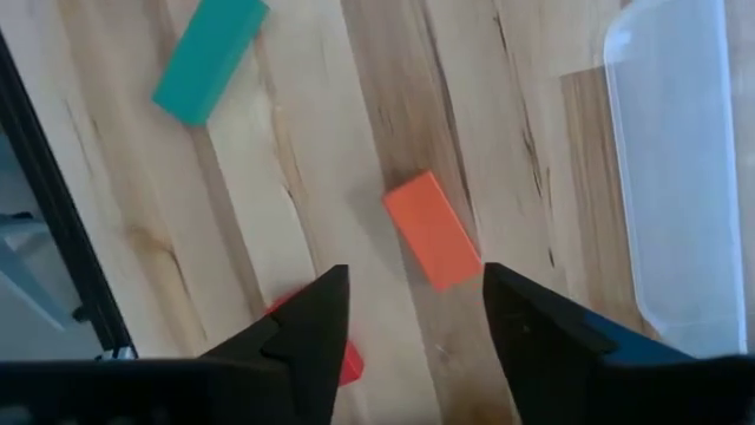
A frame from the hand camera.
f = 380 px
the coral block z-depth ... 8in
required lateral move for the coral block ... right
